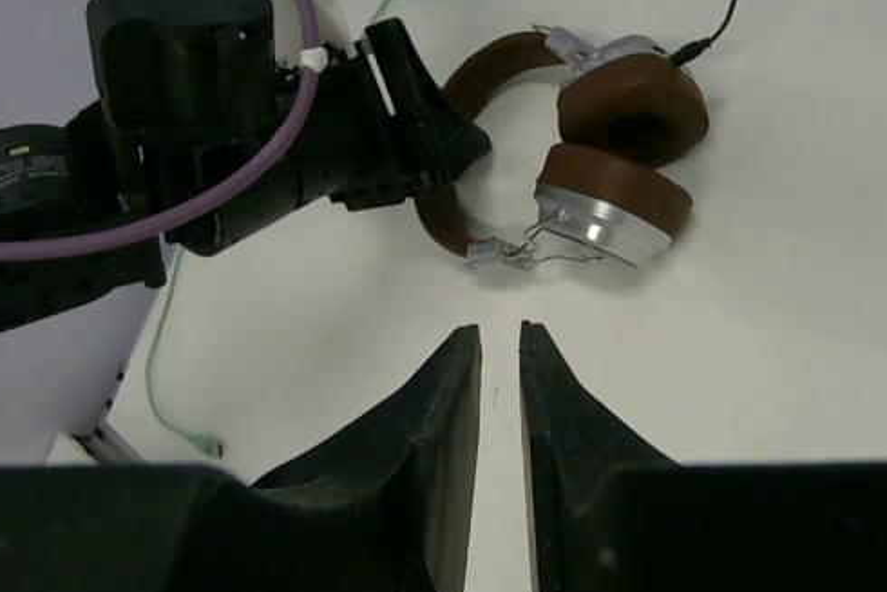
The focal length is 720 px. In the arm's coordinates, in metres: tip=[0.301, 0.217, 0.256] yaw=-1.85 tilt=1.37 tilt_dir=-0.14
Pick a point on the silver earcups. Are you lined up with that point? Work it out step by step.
Silver earcups: pixel (616, 210)
Spot straight below the gripper: (807, 470)
Offset right in the picture ≈ -0.052 m
Offset up in the picture ≈ 0.118 m
Picture right, in the arm's axes = (cos(yaw), sin(yaw)) = (cos(-1.85), sin(-1.85)) = (-0.276, -0.961)
Picture up, in the arm's axes = (-sin(yaw), cos(yaw)) = (0.961, -0.276)
Move = offset right × picture right + offset up × picture up = -0.052 × (-0.276, -0.961) + 0.118 × (0.961, -0.276) = (0.128, 0.017) m
Goal = tip + move = (0.301, 0.217) + (0.128, 0.017) = (0.429, 0.234) m
Distance to move = √(0.128² + 0.017²) = 0.129 m
Lined up (within 0.02 m)? 0.129 ≥ 0.02, so no
